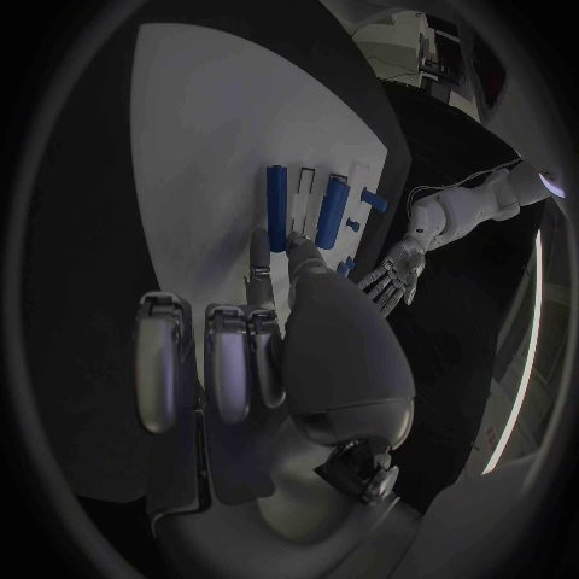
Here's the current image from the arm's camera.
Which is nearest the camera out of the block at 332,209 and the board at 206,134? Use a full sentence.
The nearer to the camera, of the block at 332,209 and the board at 206,134, is the board.
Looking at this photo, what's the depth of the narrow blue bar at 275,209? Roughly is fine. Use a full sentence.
The camera depth at the narrow blue bar at 275,209 is 116mm.
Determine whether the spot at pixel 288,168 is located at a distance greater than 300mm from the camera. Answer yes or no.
no
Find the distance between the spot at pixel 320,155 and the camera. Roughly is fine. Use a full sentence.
Seen from the camera, the spot at pixel 320,155 lies at a depth of 145mm.
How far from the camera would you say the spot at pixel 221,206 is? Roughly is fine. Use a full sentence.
The distance from the camera to the spot at pixel 221,206 comes out to 104mm.
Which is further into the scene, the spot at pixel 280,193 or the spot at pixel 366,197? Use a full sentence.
Depth comparison of the spot at pixel 280,193 and the spot at pixel 366,197: the farther is the spot at pixel 366,197.
